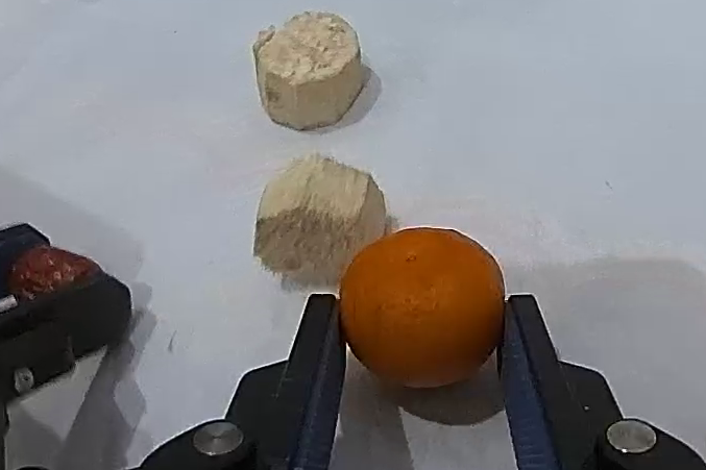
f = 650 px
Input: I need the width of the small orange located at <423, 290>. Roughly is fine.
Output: 3 cm.
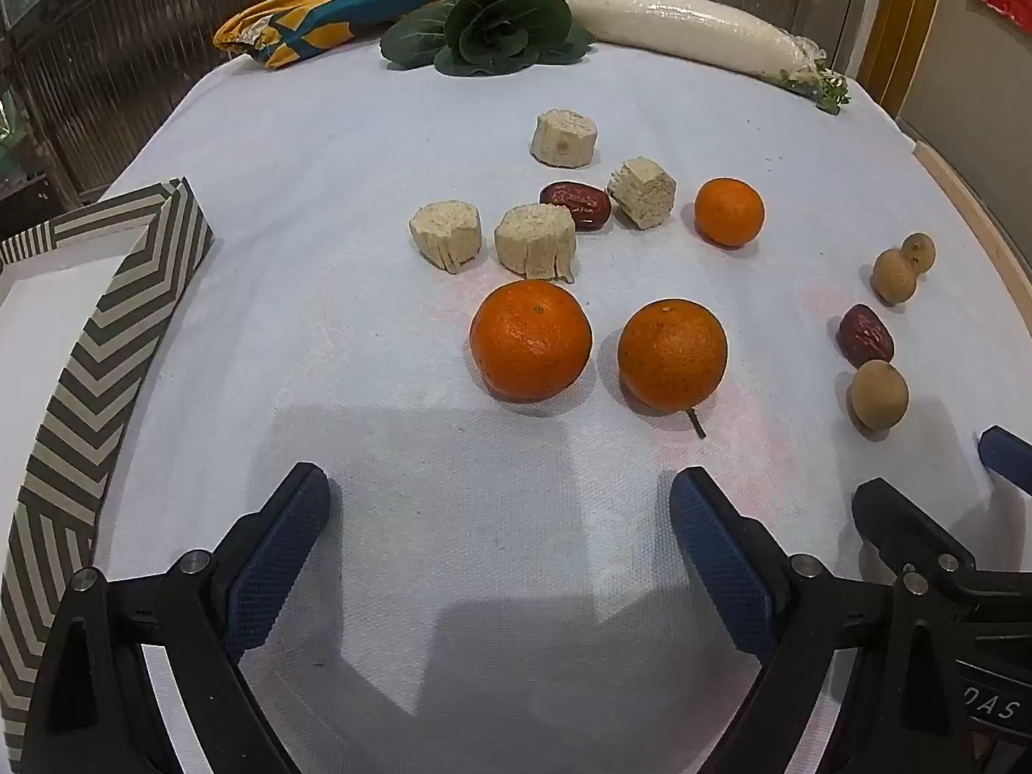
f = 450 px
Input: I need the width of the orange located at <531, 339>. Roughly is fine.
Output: 3 cm.
